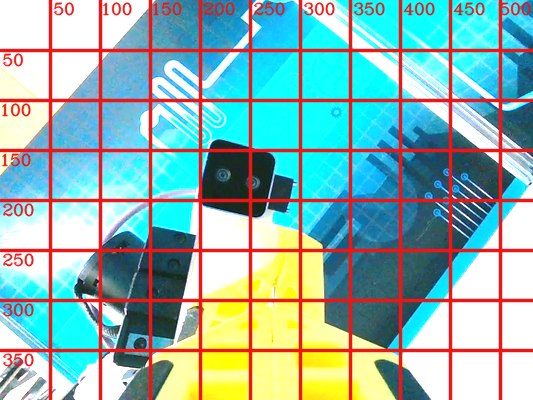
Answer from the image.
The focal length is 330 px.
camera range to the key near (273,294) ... 10.3 cm
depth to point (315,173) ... 77.0 cm
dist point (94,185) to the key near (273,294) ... 77.6 cm
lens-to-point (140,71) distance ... 77.6 cm
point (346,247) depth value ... 75.7 cm
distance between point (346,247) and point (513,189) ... 42.2 cm
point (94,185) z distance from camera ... 75.9 cm
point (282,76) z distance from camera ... 78.5 cm
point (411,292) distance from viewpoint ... 75.3 cm
